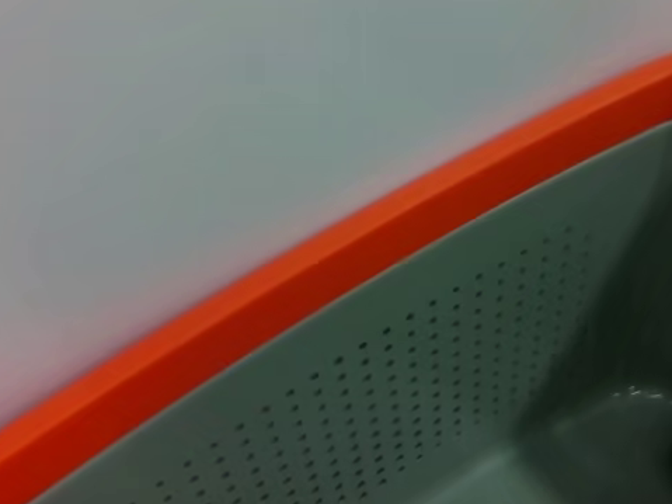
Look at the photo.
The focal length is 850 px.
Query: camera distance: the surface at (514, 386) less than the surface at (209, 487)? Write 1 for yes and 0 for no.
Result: 0
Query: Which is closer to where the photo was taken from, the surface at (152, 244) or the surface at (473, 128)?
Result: The surface at (152, 244)
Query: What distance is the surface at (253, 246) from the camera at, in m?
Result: 0.240 m
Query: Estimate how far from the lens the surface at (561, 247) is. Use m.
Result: 0.316 m
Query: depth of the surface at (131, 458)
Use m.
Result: 0.248 m
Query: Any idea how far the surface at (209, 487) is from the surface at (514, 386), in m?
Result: 0.150 m
